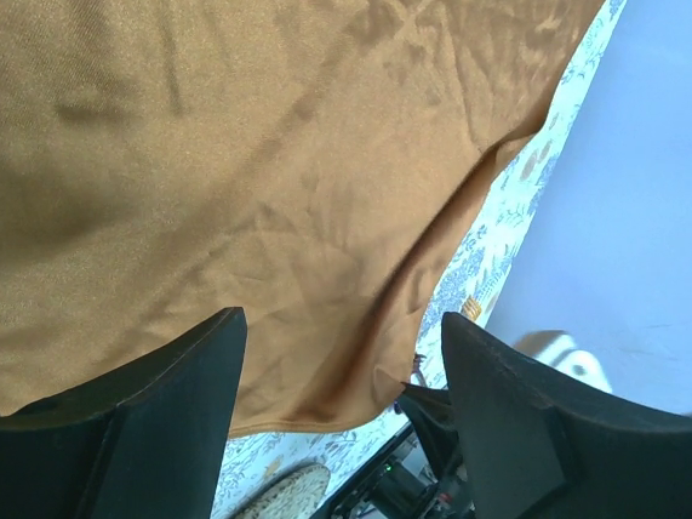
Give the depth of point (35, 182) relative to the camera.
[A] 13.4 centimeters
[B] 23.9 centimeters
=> [A] 13.4 centimeters
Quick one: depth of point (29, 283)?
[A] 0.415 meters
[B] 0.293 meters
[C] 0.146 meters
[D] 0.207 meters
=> [C] 0.146 meters
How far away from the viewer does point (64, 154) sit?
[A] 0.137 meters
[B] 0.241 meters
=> [A] 0.137 meters
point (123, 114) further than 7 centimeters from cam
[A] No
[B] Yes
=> [B] Yes
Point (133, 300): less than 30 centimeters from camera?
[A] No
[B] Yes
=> [B] Yes
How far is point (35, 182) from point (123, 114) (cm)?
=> 3.2 centimeters
